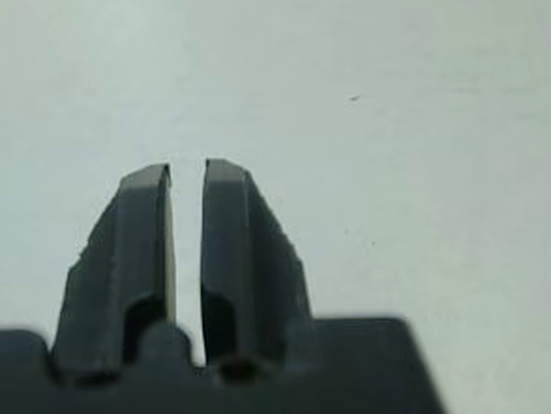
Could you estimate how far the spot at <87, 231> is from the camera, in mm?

approximately 200 millimeters

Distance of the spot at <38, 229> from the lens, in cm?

approximately 20.6 centimeters

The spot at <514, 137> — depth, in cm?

approximately 20.5 centimeters

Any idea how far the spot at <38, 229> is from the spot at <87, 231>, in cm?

approximately 2.2 centimeters

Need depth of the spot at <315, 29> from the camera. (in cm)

approximately 28.8 centimeters

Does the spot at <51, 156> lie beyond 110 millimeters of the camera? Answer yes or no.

yes

